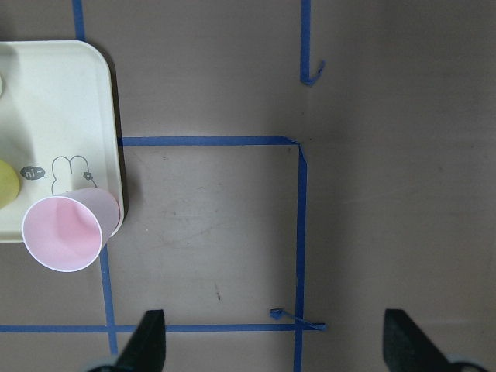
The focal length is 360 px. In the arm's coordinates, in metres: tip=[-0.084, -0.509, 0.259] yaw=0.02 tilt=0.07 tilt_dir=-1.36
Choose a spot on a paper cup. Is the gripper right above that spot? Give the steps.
Paper cup: pixel (67, 226)
Spot straight below the gripper: (259, 196)
Gap right in the image: about -0.217 m
Gap up in the image: about -0.027 m
Image right, in the arm's axes = (cos(yaw), sin(yaw)) = (cos(0.02), sin(0.02)) = (1.000, 0.020)
Image up, in the arm's axes = (-sin(yaw), cos(yaw)) = (-0.020, 1.000)
Move = gap right * image right + gap up * image up = -0.217 * (1.000, 0.020) + (-0.027) * (-0.020, 1.000) = (-0.216, -0.031) m
Goal = tip + move = (-0.084, -0.509) + (-0.216, -0.031) = (-0.300, -0.540) m
Distance to move = sqrt((-0.216)^2 + (-0.031)^2) = 0.218 m
Lined up (within 0.02 m)? 0.218 >= 0.02, so no
